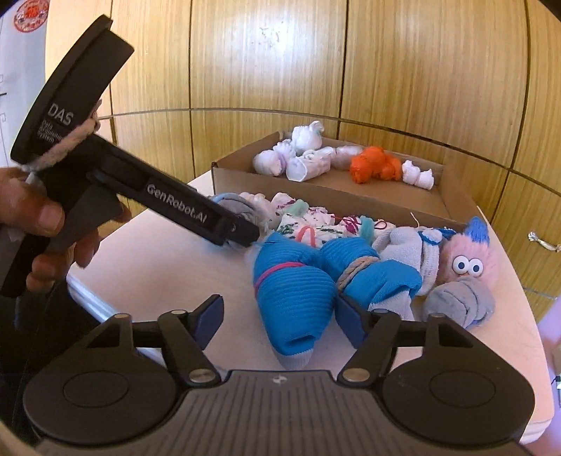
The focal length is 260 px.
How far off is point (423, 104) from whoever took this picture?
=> 33.5 centimeters
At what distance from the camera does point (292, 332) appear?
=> 10.8 centimeters
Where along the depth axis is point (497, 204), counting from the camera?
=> 34.6 centimeters
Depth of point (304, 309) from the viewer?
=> 11.4 centimeters
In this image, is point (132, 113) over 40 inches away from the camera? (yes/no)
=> no
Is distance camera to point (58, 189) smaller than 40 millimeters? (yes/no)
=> no
